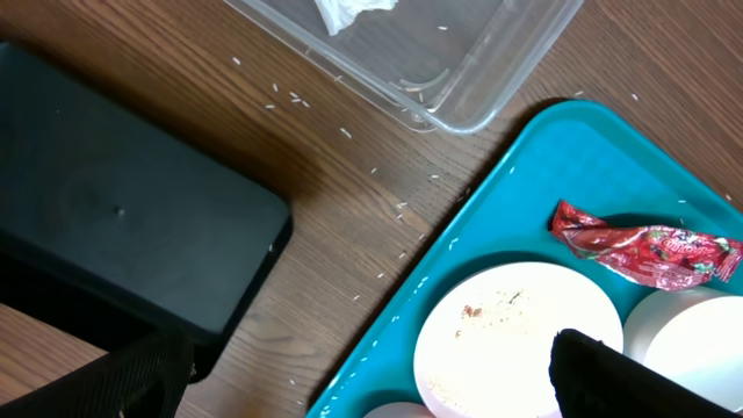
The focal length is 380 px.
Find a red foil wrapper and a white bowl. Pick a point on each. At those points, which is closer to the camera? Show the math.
Red foil wrapper: at (669, 259), depth ≈ 29.8 cm
White bowl: at (483, 348), depth ≈ 34.6 cm
Depths: 29.8 < 34.6
Closer: red foil wrapper
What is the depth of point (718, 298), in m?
0.298
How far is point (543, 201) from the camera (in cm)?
31.7
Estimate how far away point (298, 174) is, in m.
0.311
